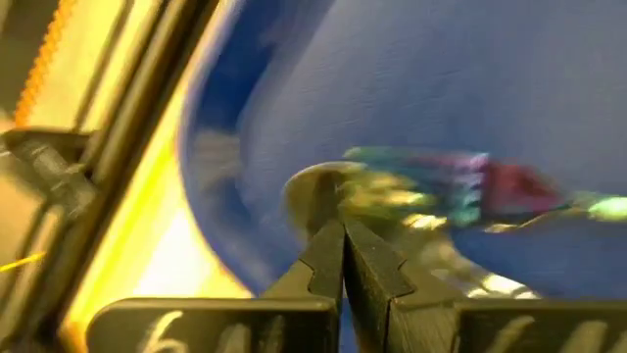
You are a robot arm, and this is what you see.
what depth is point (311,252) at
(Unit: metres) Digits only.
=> 0.078
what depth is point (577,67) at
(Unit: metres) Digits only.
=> 0.107
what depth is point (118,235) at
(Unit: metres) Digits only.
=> 0.185
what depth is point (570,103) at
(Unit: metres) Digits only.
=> 0.108
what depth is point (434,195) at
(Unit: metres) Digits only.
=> 0.118
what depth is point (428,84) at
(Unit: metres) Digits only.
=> 0.125
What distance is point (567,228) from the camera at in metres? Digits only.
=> 0.106
